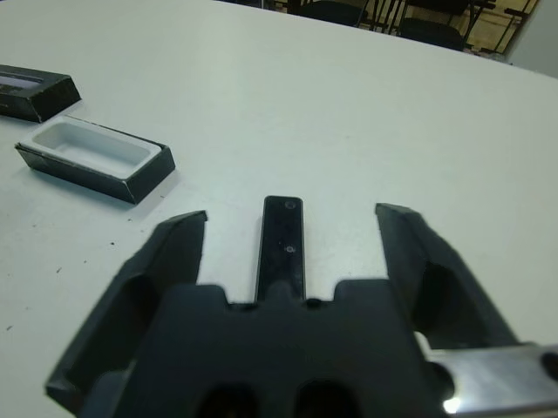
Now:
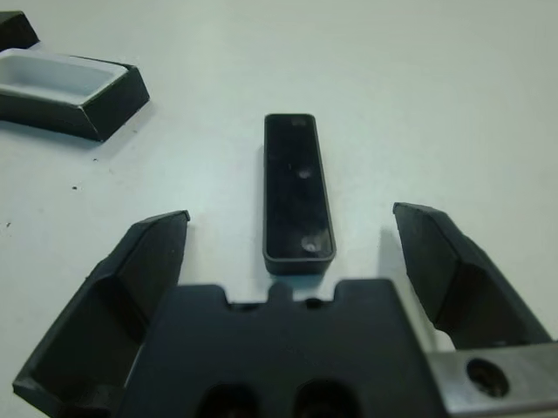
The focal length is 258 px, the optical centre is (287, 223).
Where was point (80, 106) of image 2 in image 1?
[124, 181]
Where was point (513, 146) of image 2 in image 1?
[461, 228]
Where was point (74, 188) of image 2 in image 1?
[112, 244]
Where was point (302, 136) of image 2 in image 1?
[291, 216]
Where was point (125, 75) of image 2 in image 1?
[160, 154]
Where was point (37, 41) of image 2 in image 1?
[79, 99]
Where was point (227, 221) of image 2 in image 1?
[228, 280]
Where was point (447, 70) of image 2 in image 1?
[417, 156]
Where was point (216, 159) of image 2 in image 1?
[224, 226]
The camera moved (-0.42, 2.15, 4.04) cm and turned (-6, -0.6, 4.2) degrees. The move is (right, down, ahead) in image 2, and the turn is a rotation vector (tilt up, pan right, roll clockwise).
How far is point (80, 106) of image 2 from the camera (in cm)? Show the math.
Same point in image 1: (124, 181)
Lens distortion: small
With the camera's turn undone = (124, 181) rotated by (6, 0.6, -4.2) degrees = (121, 165)
Parallax in y = 165 - 106 = 59 px
Pixels from centre = 165 - 223 = -58 px
Depth = (focal length * move down - pixels from centre * move ahead) / parallax = (258 * 2.15 - (-58) * 4.04) / 59 = (554.7 - (-234.32)) / 59 = 789.02 / 59 = 13.4 cm
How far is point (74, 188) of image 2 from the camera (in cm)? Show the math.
Same point in image 1: (112, 244)
Lens distortion: small
With the camera's turn undone = (112, 244) rotated by (6, 0.6, -4.2) degrees = (118, 229)
Parallax in x = 118 - 74 = 44 px
Pixels from centre = 118 - 287 = -169 px
Depth = (focal length * move right - pixels from centre * move ahead) / parallax = (258 * (-0.42) - (-169) * 4.04) / 44 = (-108.36 - (-682.76)) / 44 = 574.4 / 44 = 13.1 cm
